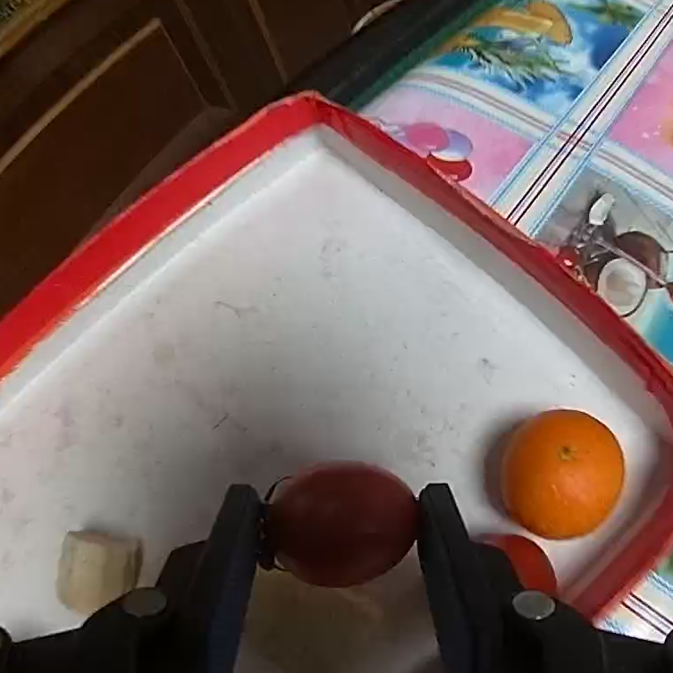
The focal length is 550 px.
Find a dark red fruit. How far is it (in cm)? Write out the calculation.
Pixel: (346, 524)
Edge pixels: (340, 462), (340, 587)
Size in the image = 587 - 462 = 125 px
Real size ≈ 2.7 cm
Depth = focal length × real size / size in the image = 550 × 2.7 / 125 = 11.9 cm
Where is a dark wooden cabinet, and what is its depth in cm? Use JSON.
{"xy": [29, 86], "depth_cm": 64.8}
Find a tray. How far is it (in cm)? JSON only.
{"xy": [53, 301], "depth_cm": 19.8}
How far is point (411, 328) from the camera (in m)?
0.18
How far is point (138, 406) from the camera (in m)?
0.19
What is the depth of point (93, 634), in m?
0.07
